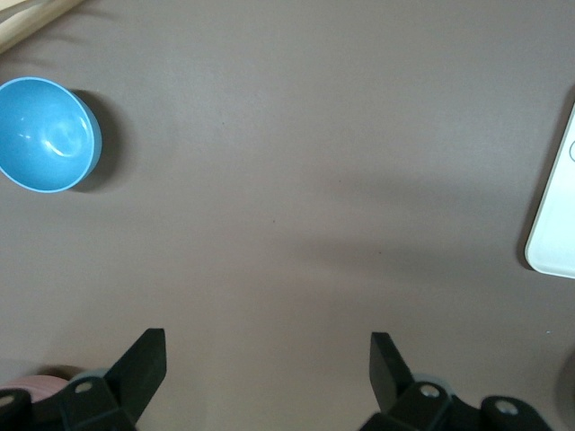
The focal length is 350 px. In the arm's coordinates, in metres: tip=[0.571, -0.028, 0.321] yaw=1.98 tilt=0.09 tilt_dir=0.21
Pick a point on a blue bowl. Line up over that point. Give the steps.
Blue bowl: at (50, 136)
Spot straight below the gripper: (287, 222)
Offset right in the picture ≈ -0.306 m
Offset up in the picture ≈ 0.121 m
Picture right, in the arm's axes = (cos(yaw), sin(yaw)) = (cos(1.98), sin(1.98)) = (-0.398, 0.917)
Picture up, in the arm's axes = (-sin(yaw), cos(yaw)) = (-0.917, -0.398)
Move = offset right × picture right + offset up × picture up = -0.306 × (-0.398, 0.917) + 0.121 × (-0.917, -0.398) = (0.011, -0.329) m
Goal = tip + move = (0.571, -0.028) + (0.011, -0.329) = (0.582, -0.357) m
Length of the move = √(0.011² + (-0.329)²) = 0.329 m
Already lined up (within 0.02 m)? 0.329 ≥ 0.02, so no
